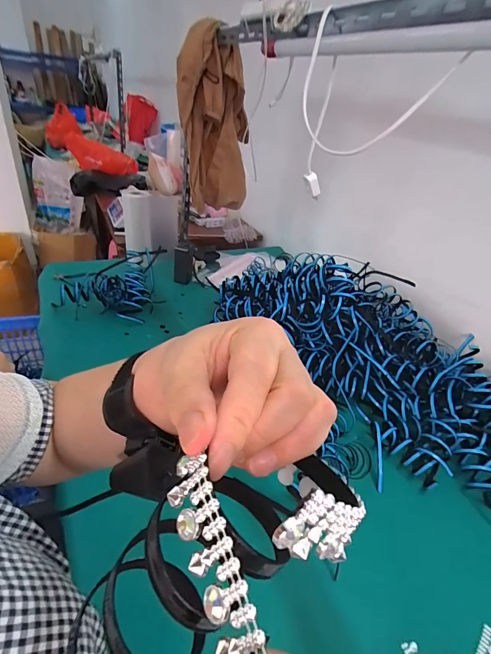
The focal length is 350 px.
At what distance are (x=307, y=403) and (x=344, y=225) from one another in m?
1.363

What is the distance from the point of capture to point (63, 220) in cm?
233.2

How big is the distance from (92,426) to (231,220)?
5.409ft

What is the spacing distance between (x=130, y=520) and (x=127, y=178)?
2122 mm

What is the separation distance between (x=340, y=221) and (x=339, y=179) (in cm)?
24.6

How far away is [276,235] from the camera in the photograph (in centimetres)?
168.5

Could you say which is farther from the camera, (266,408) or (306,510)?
(266,408)

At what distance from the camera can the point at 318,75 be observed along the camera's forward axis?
2.171ft

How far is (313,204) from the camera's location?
4.466ft

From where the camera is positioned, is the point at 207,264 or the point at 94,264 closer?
the point at 94,264

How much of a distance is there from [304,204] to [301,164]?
0.233m

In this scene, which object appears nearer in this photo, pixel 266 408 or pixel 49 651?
pixel 266 408

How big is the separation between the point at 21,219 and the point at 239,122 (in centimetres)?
165.5

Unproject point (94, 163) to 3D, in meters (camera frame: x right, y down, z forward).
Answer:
(-0.937, -1.018, 2.186)

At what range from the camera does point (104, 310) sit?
100.5cm

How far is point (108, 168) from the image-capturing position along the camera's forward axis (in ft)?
7.303

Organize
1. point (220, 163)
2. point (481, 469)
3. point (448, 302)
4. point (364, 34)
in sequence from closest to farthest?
1. point (364, 34)
2. point (481, 469)
3. point (448, 302)
4. point (220, 163)

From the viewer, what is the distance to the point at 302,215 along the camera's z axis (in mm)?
1444

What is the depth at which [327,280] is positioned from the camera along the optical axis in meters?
0.839

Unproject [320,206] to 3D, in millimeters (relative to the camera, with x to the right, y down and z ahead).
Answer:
(285, -463, 1344)

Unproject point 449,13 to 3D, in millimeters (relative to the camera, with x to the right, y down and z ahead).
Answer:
(220, -337, 378)

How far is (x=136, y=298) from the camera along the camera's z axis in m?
0.983

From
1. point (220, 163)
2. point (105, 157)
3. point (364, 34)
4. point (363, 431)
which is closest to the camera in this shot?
point (364, 34)
